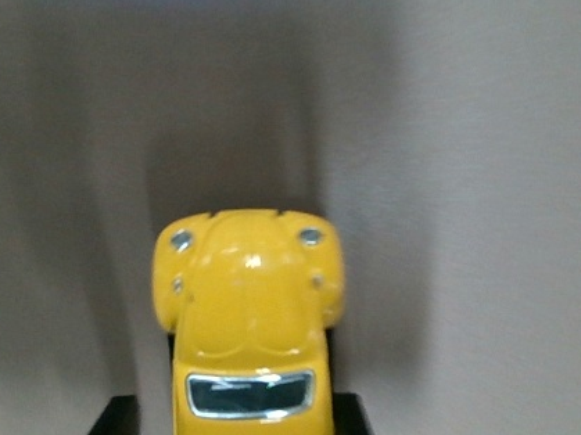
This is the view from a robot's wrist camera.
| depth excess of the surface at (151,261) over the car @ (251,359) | 28 mm |
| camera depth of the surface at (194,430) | 118 mm |
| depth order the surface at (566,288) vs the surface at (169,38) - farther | the surface at (566,288) |
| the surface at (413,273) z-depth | 151 mm |
